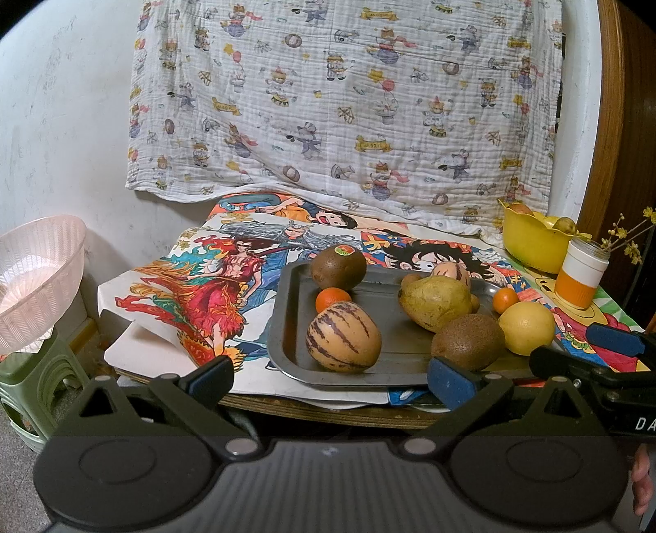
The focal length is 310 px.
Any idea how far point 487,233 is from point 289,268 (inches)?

18.8

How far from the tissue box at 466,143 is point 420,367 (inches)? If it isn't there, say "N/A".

N/A

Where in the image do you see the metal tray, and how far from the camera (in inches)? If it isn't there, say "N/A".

287,328, 9.7 inches

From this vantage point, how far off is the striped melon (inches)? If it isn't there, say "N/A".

7.7

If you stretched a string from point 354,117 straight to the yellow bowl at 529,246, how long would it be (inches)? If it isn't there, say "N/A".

16.1

